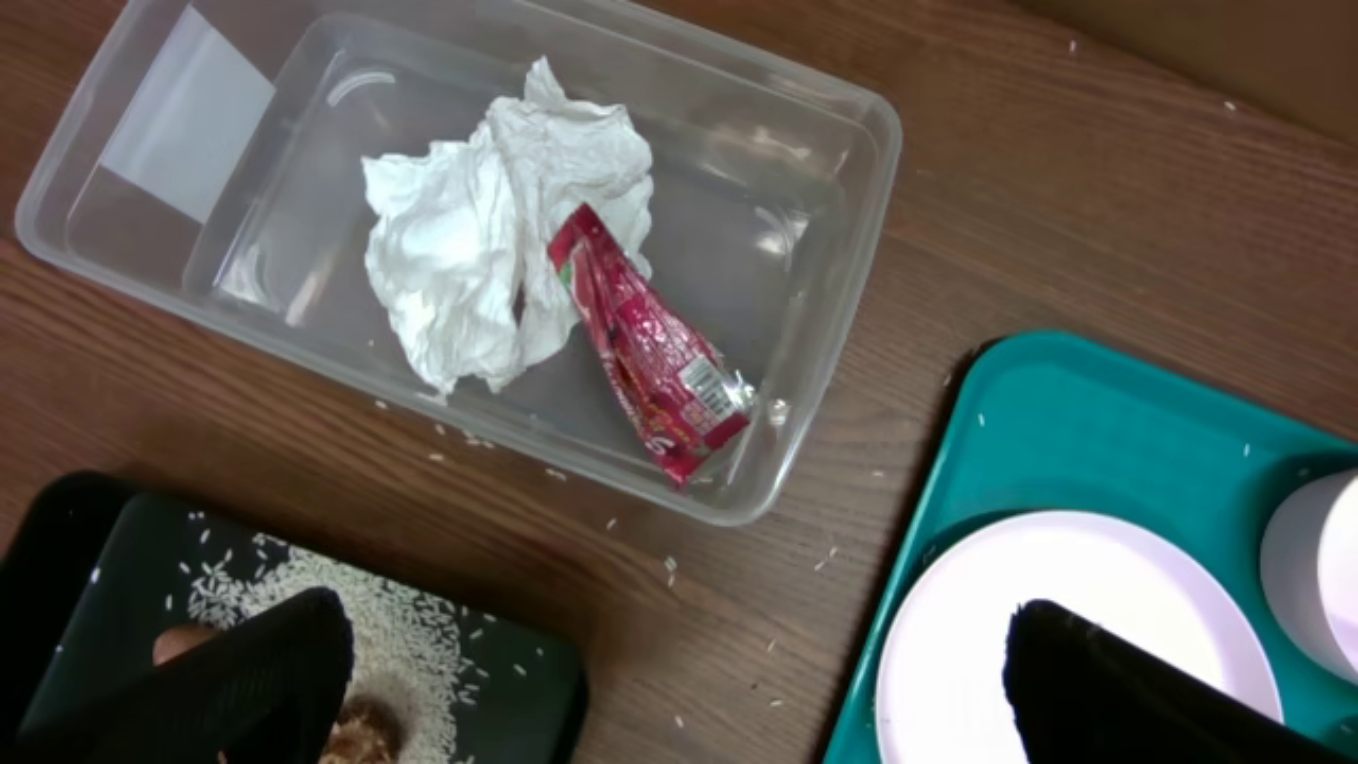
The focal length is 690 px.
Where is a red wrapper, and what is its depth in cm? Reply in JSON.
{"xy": [686, 402], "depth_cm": 34.4}
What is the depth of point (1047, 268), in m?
0.380
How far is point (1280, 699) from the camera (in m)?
0.338
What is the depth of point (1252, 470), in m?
0.357
